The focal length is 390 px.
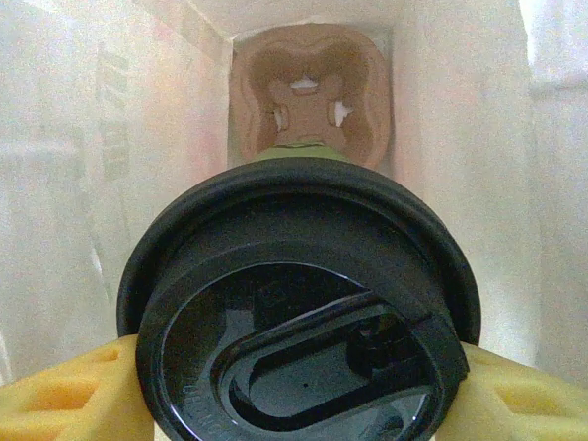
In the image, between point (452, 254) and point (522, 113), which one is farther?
point (522, 113)

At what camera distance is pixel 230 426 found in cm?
8.2

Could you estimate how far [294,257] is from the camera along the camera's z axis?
6.8 centimetres

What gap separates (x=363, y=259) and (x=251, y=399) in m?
0.039

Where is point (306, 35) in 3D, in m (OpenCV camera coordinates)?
(0.008, -0.122, 0.254)

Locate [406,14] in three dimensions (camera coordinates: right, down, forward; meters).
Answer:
(0.062, -0.114, 0.214)

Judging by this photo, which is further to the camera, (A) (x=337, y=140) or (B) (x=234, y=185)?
(A) (x=337, y=140)

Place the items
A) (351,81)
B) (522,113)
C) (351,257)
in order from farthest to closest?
(351,81)
(522,113)
(351,257)

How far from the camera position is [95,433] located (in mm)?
63

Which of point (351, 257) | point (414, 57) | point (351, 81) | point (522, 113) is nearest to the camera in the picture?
point (351, 257)

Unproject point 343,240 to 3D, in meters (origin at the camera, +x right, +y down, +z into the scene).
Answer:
(0.009, 0.004, 0.071)

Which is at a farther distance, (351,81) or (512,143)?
(351,81)

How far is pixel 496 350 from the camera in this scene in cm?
13.3

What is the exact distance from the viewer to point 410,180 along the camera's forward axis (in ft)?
0.772

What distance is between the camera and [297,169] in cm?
7.9

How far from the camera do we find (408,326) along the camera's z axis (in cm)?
7.0

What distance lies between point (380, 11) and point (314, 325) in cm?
22.2

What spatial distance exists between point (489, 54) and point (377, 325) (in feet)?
0.308

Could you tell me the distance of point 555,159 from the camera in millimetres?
91

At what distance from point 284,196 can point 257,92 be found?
208 millimetres

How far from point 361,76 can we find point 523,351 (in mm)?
208

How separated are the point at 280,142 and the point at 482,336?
211 millimetres

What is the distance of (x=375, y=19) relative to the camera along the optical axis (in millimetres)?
245
